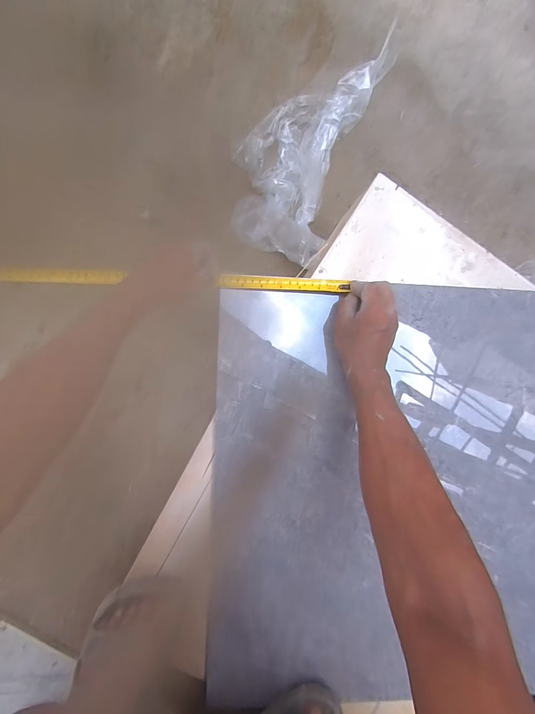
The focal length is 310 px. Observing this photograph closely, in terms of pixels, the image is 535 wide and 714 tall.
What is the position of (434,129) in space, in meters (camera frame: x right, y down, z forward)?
(0.348, -0.474, 0.653)

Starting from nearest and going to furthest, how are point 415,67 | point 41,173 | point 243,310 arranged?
point 243,310 < point 41,173 < point 415,67

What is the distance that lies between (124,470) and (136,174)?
1.802 ft

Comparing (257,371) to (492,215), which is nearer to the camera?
(257,371)

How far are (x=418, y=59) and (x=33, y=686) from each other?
1.229 metres

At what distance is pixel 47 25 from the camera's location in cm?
58.3

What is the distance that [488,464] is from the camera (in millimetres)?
455

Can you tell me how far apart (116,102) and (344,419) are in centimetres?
70.9

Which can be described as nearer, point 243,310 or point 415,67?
point 243,310

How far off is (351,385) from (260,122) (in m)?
0.576

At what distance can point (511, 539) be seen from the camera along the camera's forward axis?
1.536 feet

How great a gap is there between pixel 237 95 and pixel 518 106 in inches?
23.19

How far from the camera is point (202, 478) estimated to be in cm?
43.4

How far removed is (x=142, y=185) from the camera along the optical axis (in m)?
0.614

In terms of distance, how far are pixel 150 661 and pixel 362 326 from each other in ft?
1.650

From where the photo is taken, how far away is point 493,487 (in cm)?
45.8

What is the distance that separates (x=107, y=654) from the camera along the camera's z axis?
0.395m

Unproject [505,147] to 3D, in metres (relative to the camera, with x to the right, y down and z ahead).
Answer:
(0.504, -0.445, 0.664)

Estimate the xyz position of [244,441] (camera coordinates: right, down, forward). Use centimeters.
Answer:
(-3.1, 11.5, 42.7)

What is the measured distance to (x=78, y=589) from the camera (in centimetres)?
44.7

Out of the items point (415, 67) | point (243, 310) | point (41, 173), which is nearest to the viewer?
point (243, 310)

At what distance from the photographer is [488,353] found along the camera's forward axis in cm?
44.9

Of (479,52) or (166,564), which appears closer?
(166,564)
